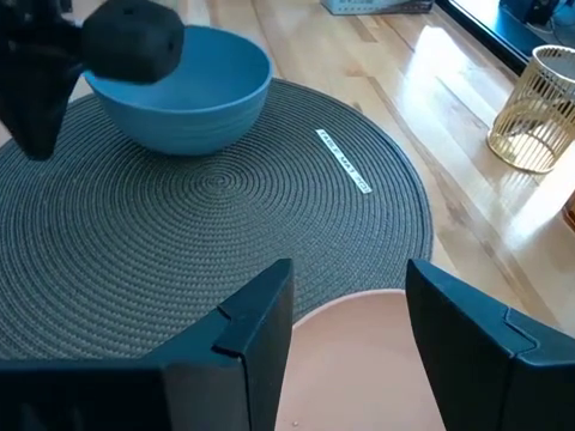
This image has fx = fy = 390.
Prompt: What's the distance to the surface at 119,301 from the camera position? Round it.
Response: That's 26 centimeters.

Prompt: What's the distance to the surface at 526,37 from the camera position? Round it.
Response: That's 60 centimeters.

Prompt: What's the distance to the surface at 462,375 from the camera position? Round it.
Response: That's 7 centimeters.

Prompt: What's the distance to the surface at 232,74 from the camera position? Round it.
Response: That's 38 centimeters.

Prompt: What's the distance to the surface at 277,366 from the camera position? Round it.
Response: That's 8 centimeters.

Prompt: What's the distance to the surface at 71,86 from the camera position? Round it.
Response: That's 26 centimeters.

